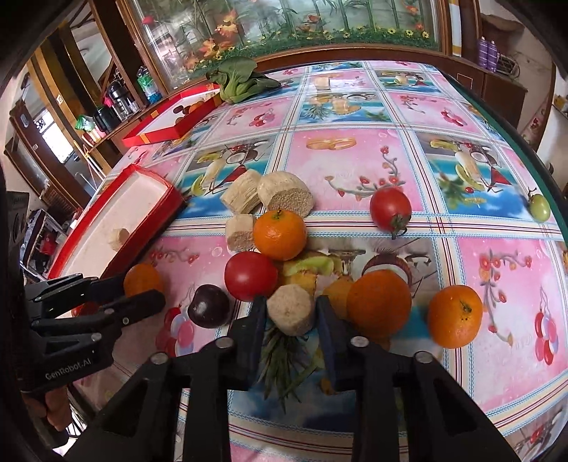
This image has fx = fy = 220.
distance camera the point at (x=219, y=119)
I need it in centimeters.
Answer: Around 34.0 cm
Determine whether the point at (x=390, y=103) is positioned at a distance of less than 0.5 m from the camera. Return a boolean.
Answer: True
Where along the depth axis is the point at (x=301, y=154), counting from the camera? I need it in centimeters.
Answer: Around 21.4 cm
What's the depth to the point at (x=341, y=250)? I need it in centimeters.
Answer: Around 14.6 cm
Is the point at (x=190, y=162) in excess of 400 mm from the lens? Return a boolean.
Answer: False
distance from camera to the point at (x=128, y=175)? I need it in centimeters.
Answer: Around 28.5 cm
